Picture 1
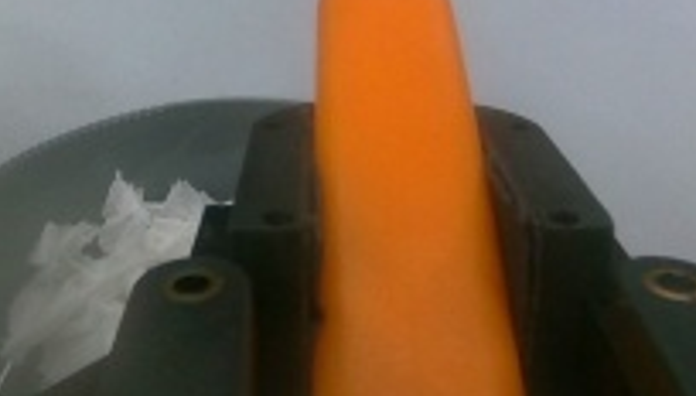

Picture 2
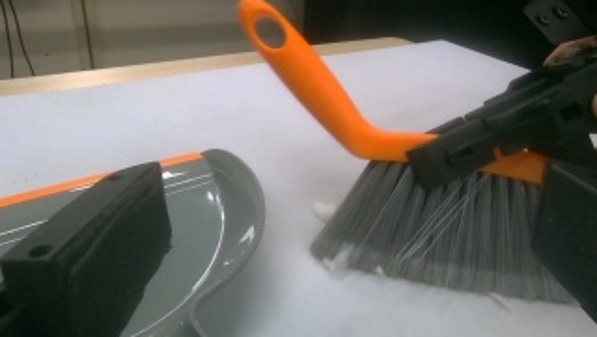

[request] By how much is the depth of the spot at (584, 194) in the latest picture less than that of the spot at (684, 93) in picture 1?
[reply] 17.9 cm
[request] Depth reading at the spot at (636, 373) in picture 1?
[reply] 6.7 cm
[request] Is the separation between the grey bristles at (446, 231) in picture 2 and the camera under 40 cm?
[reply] yes
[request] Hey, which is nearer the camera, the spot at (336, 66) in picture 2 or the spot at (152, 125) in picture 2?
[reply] the spot at (152, 125) in picture 2
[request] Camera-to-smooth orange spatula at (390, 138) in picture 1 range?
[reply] 9.6 cm
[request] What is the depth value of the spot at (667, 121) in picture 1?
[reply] 24.8 cm
